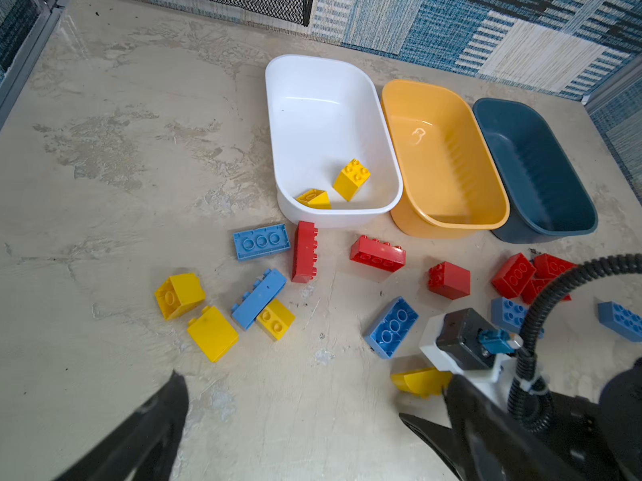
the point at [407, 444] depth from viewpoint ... 29.3 cm
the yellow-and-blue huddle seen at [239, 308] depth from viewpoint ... 27.2 cm
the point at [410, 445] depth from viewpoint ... 29.3 cm
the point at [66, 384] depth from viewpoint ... 24.4 cm
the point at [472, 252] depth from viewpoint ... 40.6 cm
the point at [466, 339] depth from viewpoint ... 20.2 cm
